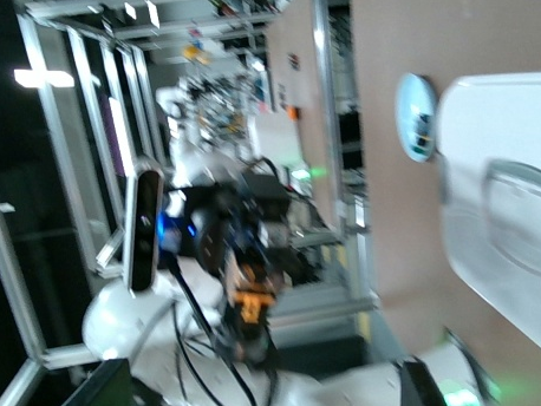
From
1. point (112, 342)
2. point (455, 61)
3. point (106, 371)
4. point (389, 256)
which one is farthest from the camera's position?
point (389, 256)

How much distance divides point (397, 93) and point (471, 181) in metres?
0.659

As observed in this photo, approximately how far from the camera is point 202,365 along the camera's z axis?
0.721 m

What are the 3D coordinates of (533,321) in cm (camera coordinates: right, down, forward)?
(23.7, 10.7, 39.4)

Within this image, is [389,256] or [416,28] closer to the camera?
[416,28]

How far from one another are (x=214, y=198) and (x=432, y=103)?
61.3 centimetres

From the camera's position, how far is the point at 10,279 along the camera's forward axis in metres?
1.480

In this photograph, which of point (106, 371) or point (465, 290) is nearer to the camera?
point (106, 371)

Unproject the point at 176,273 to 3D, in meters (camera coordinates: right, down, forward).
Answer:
(-0.085, 0.064, 0.422)

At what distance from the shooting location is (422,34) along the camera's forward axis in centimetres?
89.3

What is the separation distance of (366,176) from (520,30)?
0.886 m

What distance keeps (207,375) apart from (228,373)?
4.0 cm

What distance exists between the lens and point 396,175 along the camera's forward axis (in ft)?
3.852

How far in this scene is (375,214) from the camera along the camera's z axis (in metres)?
1.428

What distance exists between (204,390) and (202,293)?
34.2 centimetres

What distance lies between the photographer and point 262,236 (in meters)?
0.333

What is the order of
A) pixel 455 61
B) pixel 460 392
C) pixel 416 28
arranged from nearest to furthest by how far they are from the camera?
1. pixel 455 61
2. pixel 460 392
3. pixel 416 28

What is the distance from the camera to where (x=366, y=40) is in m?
1.249

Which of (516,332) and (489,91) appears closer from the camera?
(489,91)

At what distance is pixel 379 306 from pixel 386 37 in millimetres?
887

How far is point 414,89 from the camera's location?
3.098 ft

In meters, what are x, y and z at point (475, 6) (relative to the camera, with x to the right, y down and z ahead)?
(0.316, -0.304, 0.683)

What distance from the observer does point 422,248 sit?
3.495 ft
